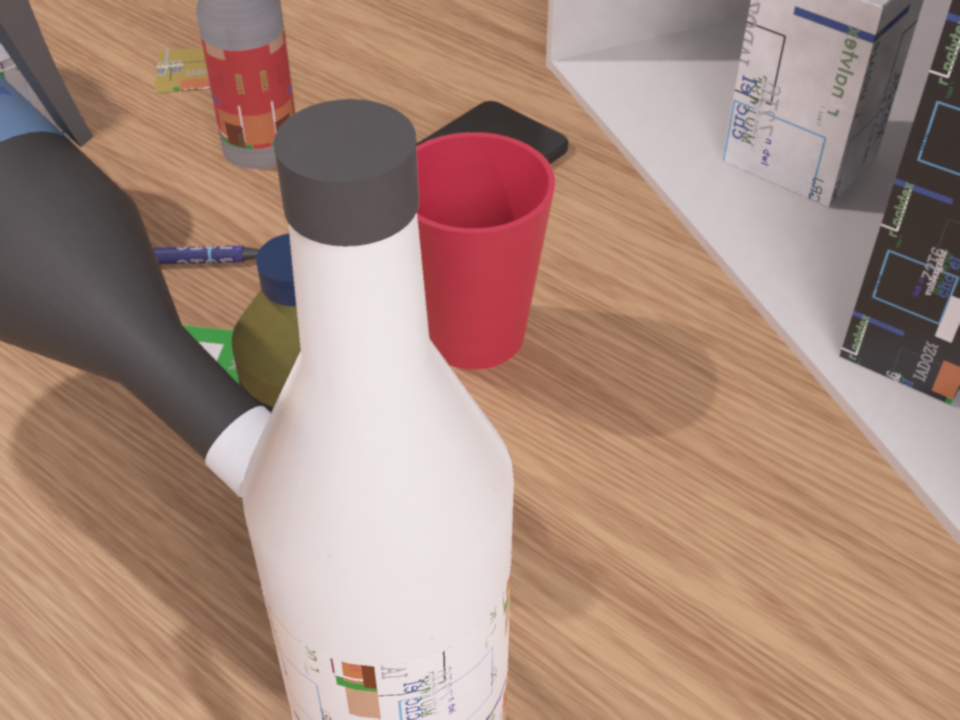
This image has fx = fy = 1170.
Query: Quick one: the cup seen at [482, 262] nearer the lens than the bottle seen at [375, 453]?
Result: no
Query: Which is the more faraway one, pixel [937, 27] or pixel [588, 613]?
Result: pixel [937, 27]
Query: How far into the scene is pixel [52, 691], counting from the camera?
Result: about 48.6 cm
